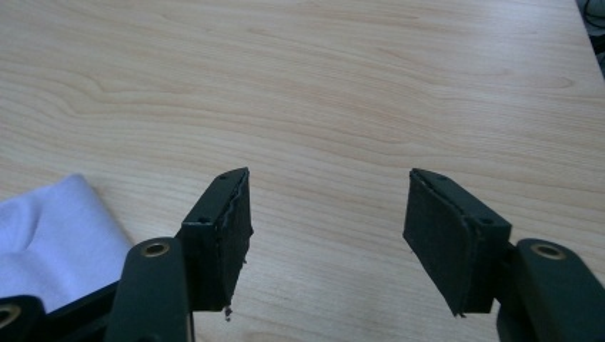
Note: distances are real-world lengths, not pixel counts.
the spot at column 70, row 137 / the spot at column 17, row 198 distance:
5.3 cm
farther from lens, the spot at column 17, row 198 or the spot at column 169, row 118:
the spot at column 169, row 118
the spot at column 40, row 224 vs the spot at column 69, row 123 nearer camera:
the spot at column 40, row 224
